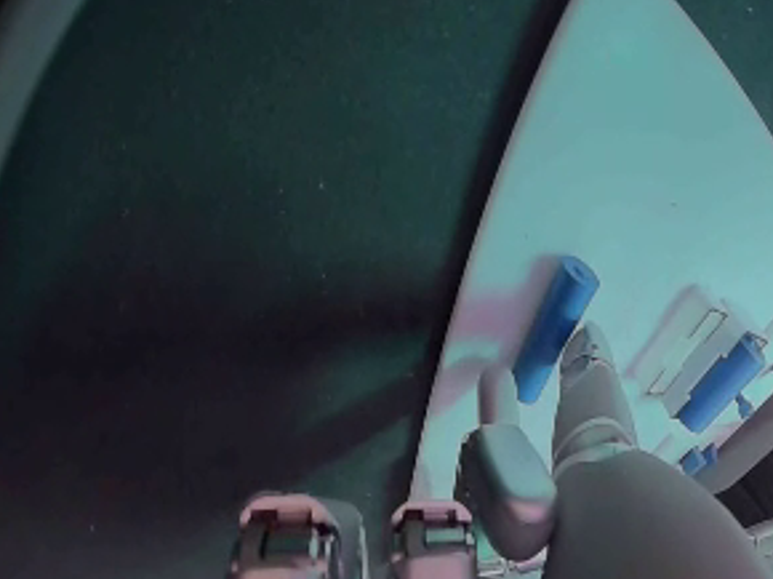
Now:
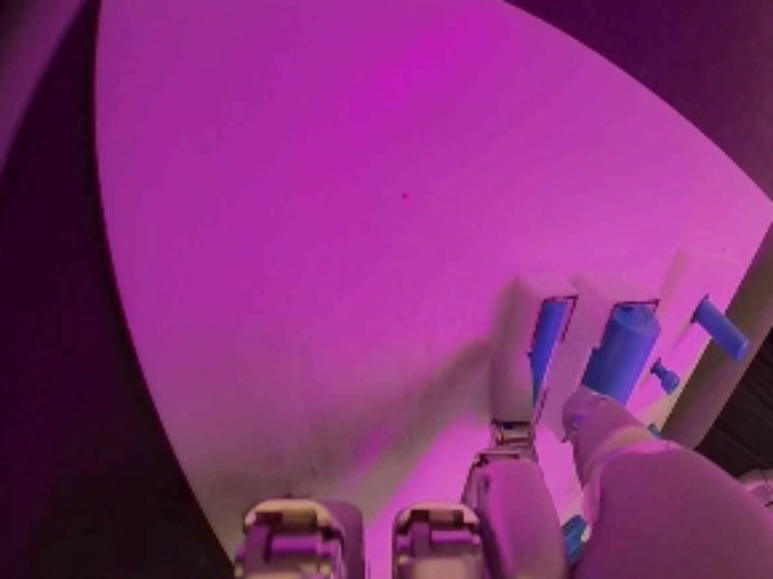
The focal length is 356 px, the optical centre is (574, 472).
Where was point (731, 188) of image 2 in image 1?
out of view
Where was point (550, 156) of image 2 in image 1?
[747, 213]
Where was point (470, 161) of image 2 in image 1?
[712, 196]
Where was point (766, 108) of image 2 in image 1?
out of view
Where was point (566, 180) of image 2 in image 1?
[747, 232]
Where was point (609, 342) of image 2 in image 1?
[735, 353]
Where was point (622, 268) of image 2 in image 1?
[749, 305]
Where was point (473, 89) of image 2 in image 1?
[732, 156]
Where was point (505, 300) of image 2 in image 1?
[686, 292]
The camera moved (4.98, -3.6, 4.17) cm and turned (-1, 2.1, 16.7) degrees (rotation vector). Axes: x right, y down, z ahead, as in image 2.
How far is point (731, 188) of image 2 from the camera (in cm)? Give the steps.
Match in image 1: out of view, so can't triangulate
Estimated depth ≈ 18.0 cm
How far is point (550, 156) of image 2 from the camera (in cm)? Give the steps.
Match in image 1: (747, 213)
Lens distortion: too large to triangulate
Estimated depth ≈ 9.2 cm
